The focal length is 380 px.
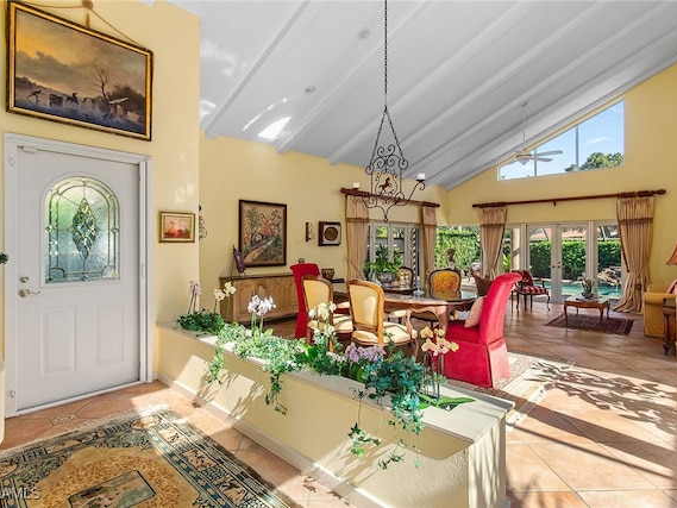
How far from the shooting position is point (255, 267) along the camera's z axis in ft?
20.8

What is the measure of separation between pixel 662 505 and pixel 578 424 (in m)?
0.86

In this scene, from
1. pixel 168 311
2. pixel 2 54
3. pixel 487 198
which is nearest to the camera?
pixel 2 54

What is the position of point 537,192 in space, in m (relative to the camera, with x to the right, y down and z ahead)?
(4.65, -1.45, 8.84)

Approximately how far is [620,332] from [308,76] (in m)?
5.78

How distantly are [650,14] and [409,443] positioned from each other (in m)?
6.87

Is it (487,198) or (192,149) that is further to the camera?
(487,198)

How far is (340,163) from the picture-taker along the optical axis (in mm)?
7843

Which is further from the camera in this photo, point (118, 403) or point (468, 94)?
point (468, 94)

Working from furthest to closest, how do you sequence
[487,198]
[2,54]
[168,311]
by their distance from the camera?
[487,198], [168,311], [2,54]

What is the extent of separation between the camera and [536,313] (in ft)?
24.0

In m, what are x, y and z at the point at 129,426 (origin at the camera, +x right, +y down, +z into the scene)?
(-1.46, 1.21, 2.64)

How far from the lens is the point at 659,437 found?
2534mm

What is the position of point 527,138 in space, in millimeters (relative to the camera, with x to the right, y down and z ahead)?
(4329, -2643, 8641)

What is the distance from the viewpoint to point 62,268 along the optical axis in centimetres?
302

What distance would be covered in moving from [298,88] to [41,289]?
3.78 metres

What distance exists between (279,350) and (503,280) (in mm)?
2020

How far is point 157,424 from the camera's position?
2684 millimetres

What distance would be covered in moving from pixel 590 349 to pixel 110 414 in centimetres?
525

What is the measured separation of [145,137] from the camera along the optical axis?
3356 mm

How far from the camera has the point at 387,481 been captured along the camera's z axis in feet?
5.80

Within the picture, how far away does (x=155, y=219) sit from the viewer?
11.3 feet
